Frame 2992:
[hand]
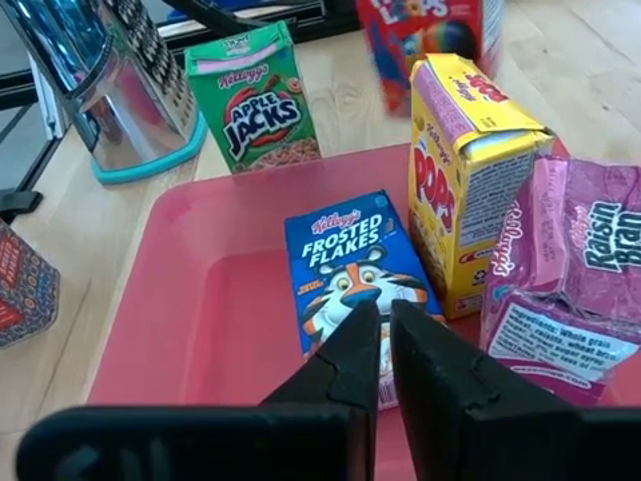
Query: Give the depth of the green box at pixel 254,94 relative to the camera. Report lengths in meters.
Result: 0.301
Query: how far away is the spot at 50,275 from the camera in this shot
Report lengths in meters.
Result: 0.346
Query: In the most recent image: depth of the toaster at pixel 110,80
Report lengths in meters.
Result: 0.377
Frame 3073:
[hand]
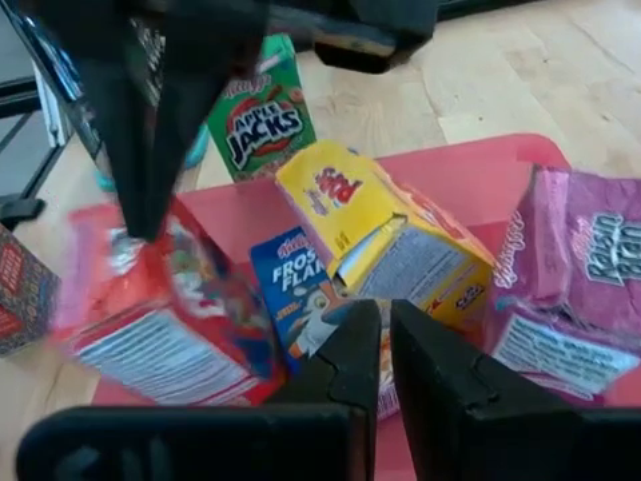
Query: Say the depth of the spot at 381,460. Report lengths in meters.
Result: 0.212
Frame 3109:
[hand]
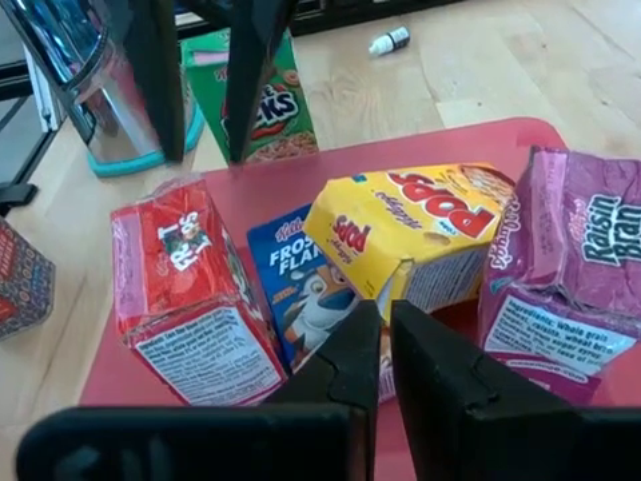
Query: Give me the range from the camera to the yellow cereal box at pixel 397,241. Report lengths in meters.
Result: 0.187
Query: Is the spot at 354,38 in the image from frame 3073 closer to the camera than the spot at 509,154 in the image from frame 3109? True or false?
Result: True
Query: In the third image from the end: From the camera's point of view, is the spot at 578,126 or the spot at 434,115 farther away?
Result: spot at 578,126
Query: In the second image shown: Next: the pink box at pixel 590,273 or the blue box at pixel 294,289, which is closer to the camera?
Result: pink box
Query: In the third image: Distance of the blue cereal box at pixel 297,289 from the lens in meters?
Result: 0.238
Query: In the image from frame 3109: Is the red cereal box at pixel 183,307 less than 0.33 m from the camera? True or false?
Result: True
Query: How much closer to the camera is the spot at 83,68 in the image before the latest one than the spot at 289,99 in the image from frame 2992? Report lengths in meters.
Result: 0.179
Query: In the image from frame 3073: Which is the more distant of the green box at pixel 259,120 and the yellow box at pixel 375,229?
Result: green box
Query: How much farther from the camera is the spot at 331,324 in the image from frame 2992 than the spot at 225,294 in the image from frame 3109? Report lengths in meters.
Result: 0.074
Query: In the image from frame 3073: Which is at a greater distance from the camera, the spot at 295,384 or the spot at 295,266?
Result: spot at 295,266
